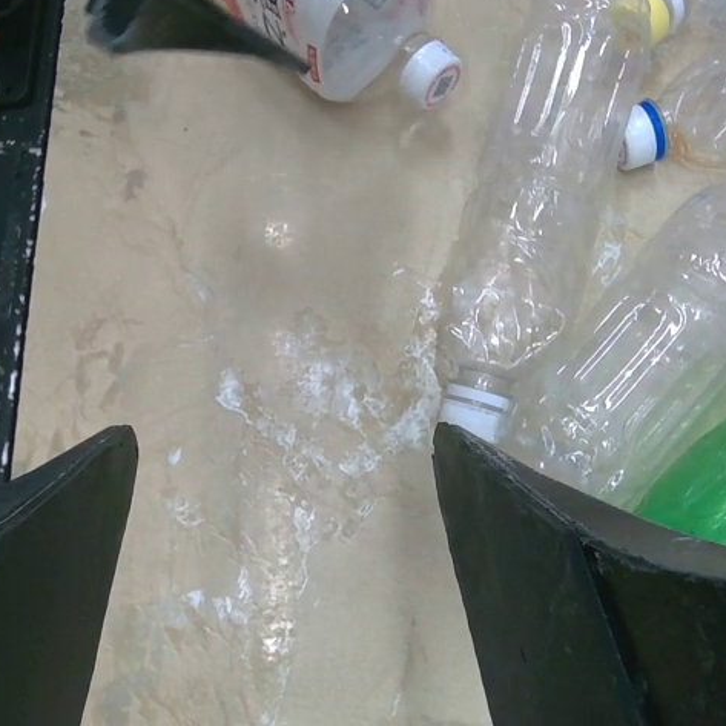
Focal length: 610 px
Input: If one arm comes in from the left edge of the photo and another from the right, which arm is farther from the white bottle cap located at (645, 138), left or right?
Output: left
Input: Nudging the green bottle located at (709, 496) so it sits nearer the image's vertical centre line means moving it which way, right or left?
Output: left
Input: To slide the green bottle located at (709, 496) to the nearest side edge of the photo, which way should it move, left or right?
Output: right
